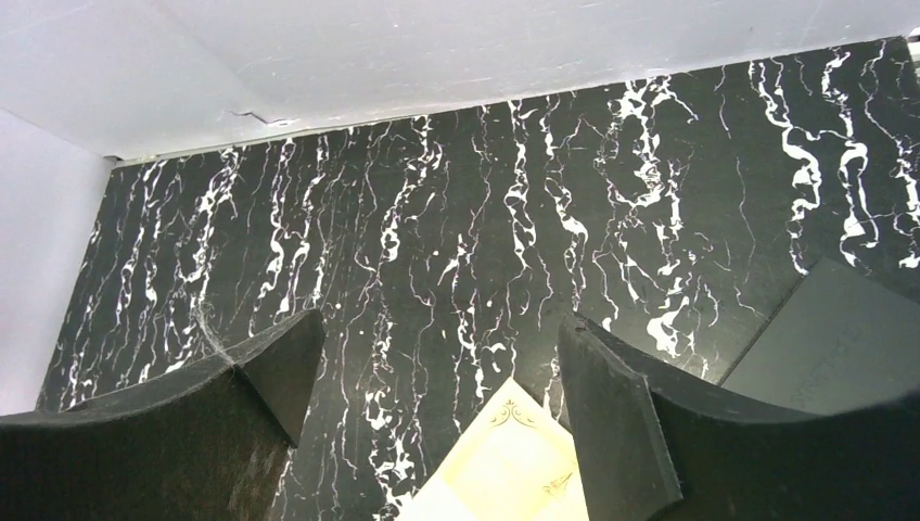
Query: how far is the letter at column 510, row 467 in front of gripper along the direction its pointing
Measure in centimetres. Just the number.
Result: 5.1
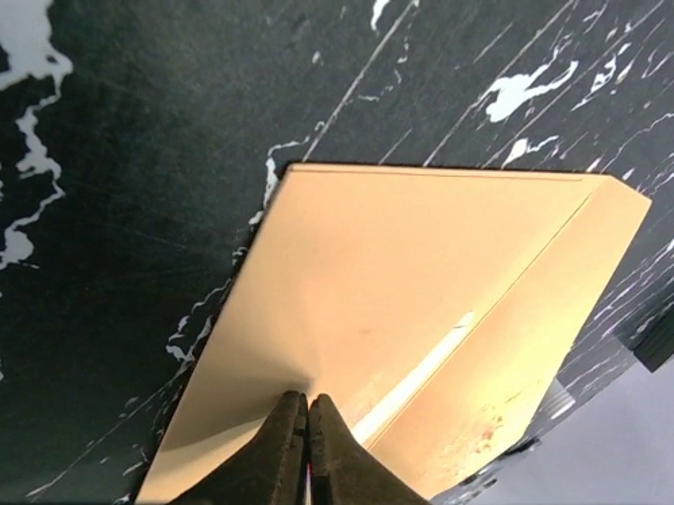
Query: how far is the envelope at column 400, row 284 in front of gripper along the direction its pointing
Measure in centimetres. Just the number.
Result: 0.9
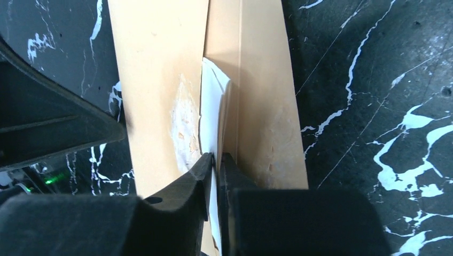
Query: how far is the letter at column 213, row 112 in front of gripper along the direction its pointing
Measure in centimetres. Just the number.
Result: 1.4
